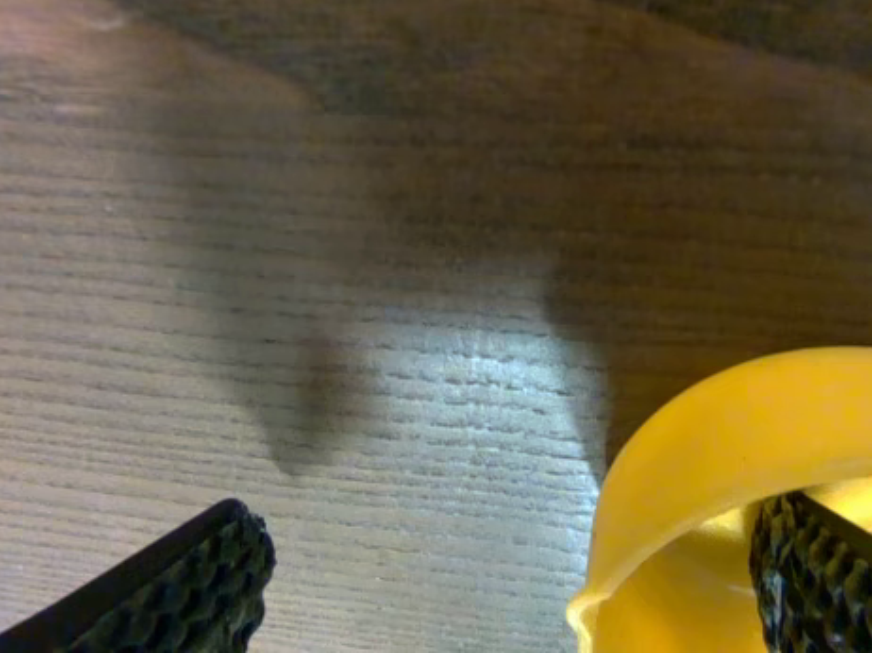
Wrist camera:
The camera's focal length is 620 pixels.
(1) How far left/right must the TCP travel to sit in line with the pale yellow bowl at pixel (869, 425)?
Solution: It comes to 4.2 cm to the right.
